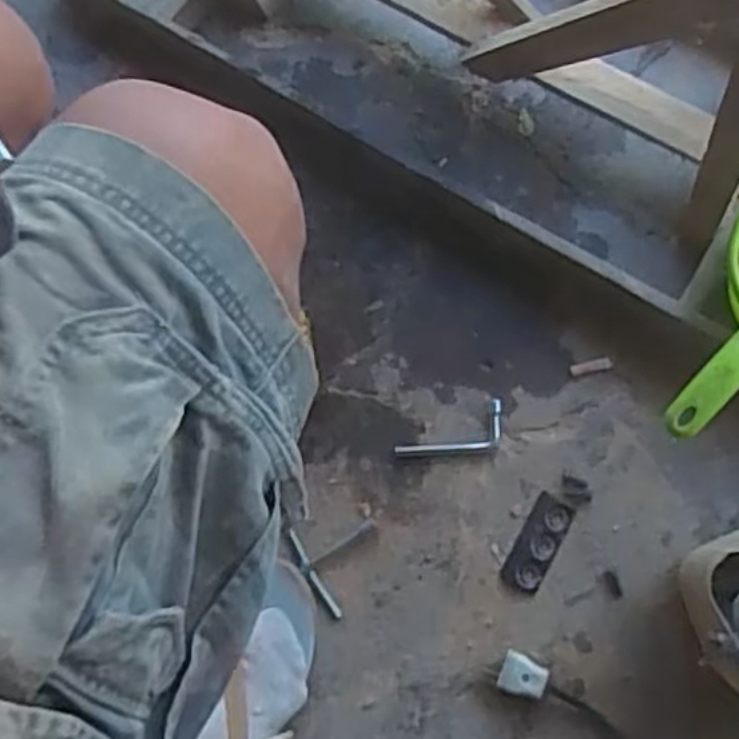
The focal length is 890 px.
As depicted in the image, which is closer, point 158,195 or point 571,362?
point 158,195

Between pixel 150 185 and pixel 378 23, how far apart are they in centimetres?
59.0

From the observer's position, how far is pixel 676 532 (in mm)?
769

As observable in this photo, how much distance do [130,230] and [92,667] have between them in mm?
170

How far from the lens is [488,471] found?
810mm

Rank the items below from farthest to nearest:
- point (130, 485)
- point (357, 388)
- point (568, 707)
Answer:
point (357, 388) > point (568, 707) > point (130, 485)

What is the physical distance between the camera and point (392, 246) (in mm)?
866

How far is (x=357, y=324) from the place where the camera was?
86.7 centimetres

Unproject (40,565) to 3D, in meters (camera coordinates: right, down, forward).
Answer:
(-0.117, 0.068, 0.374)

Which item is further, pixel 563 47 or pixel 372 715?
pixel 372 715

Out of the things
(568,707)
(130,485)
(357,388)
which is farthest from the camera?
(357,388)

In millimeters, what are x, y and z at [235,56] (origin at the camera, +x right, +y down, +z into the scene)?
(-141, -333, 943)

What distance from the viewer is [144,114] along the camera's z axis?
42.5 cm

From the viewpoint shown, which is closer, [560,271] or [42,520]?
[42,520]

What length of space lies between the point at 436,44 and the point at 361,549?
49.8 centimetres

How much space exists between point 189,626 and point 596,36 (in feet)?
1.558

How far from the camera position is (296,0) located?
0.956 meters

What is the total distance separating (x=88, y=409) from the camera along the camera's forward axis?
0.378 meters

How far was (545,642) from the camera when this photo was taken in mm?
776

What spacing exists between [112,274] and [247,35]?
2.132ft

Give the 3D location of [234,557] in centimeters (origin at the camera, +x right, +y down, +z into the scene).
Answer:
(-5.8, 8.4, 45.1)

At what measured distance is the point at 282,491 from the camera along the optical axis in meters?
0.455

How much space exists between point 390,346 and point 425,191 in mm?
150
